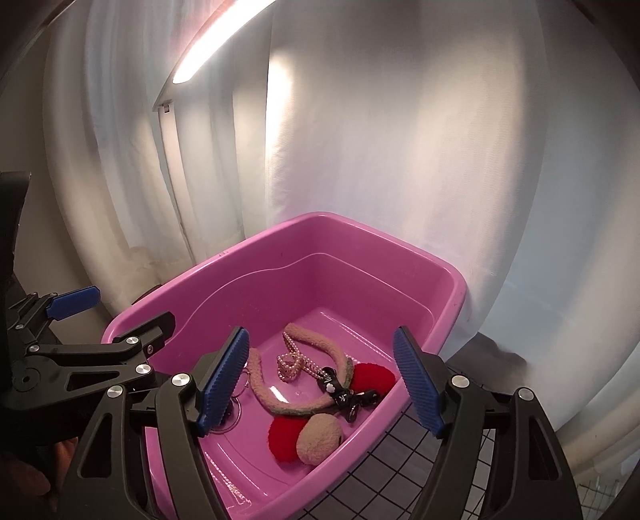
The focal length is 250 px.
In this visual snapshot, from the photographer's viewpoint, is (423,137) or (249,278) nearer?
(423,137)

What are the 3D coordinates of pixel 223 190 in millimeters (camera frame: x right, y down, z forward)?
(-211, -178, 481)

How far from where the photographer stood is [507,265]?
0.190m

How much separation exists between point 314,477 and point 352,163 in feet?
1.158

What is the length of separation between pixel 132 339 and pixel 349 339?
351 mm

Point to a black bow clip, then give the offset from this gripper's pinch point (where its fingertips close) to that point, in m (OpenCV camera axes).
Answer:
(344, 394), offset (0.029, 0.121, 0.163)

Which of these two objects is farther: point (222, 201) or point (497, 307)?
point (222, 201)

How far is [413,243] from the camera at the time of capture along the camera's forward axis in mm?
315

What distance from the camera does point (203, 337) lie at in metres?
0.298

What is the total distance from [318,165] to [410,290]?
0.210 metres

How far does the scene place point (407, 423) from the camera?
0.960 ft

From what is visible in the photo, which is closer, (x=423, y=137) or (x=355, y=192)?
(x=423, y=137)

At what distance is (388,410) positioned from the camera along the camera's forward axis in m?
0.144

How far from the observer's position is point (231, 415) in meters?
0.298

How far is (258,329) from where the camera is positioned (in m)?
0.372

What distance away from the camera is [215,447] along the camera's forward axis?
25.8cm

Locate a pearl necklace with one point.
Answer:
(290, 362)

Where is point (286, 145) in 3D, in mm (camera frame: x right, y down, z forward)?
(-43, -156, 269)

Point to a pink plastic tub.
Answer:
[452,280]

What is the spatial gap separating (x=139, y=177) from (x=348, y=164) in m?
0.379
